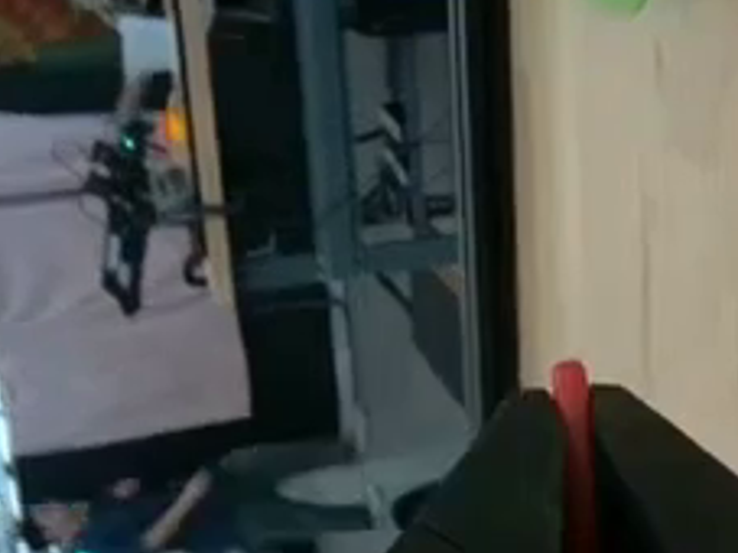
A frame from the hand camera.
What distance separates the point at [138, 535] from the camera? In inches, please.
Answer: 165 in.
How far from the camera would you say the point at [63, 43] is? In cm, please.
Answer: 320 cm.
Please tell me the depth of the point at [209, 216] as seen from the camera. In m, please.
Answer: 2.63 m.
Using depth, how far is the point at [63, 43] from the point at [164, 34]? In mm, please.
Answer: 577 mm.
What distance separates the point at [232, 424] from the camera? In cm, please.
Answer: 405 cm.
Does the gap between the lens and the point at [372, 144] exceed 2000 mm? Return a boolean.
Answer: True
